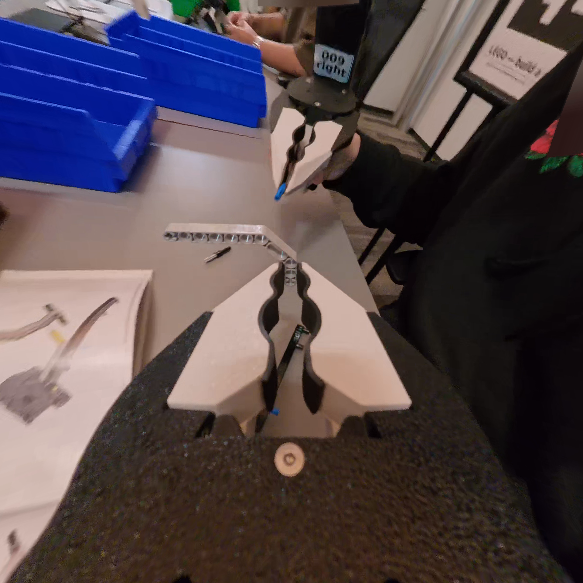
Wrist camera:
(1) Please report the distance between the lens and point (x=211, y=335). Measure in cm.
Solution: around 8.6 centimeters
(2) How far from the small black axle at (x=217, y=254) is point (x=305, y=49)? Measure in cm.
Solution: around 83.9 centimeters
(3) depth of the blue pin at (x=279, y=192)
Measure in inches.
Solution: around 8.3 inches
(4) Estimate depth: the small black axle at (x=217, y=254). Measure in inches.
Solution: around 12.1 inches
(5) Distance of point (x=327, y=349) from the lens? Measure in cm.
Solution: around 8.0 centimeters
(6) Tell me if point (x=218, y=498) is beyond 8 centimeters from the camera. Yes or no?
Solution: no
